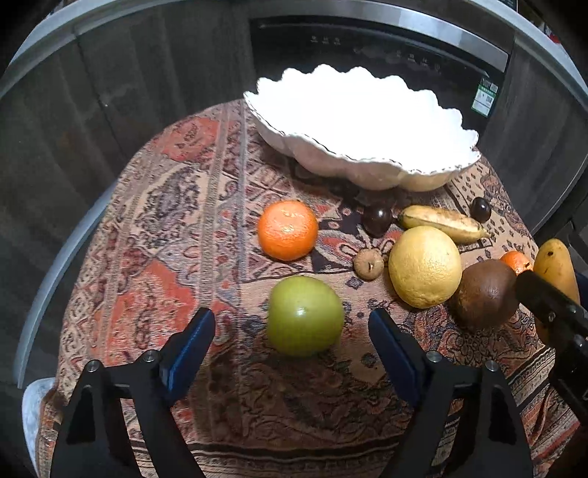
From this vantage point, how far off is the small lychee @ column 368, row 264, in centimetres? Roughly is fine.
Approx. 15cm
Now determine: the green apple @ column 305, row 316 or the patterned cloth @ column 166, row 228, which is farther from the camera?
The patterned cloth
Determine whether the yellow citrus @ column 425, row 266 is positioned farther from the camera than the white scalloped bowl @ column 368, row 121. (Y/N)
N
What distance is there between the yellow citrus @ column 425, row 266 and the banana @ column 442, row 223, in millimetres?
Approx. 76mm
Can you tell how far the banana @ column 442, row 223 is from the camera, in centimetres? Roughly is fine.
Approx. 17cm
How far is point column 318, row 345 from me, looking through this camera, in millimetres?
Approx. 115mm
